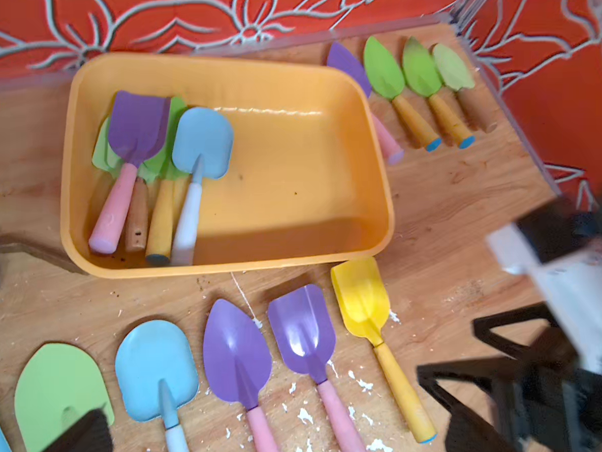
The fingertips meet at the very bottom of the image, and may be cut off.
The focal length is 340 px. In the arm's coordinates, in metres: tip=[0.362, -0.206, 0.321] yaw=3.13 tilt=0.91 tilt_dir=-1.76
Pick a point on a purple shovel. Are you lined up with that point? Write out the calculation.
Purple shovel: at (302, 325)
Spot straight below the gripper: (213, 403)
Gap right in the picture ~ 0.093 m
Gap up in the picture ~ 0.075 m
Picture right, in the arm's axes = (cos(yaw), sin(yaw)) = (cos(3.13), sin(3.13)) = (-1.000, 0.012)
Picture up, in the arm's axes = (-sin(yaw), cos(yaw)) = (-0.012, -1.000)
Move = gap right * picture right + gap up * picture up = 0.093 * (-1.000, 0.012) + 0.075 * (-0.012, -1.000) = (-0.094, -0.074) m
Goal = tip + move = (0.362, -0.206) + (-0.094, -0.074) = (0.268, -0.280) m
Distance to move = sqrt((-0.094)**2 + (-0.074)**2) = 0.120 m
Lined up (within 0.02 m)? 0.120 >= 0.02, so no
